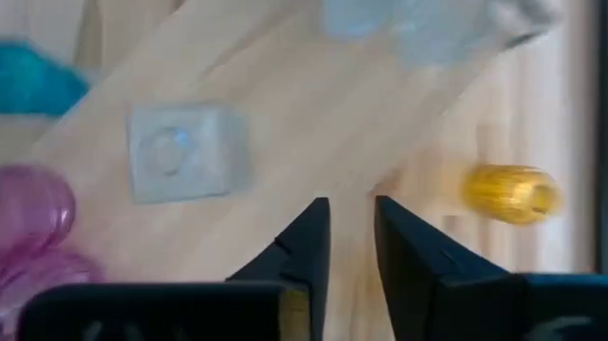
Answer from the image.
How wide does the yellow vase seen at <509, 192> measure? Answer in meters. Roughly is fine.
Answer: 0.06
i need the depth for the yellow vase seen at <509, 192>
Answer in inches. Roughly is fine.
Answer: 13
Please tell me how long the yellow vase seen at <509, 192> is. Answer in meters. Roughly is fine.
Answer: 0.11
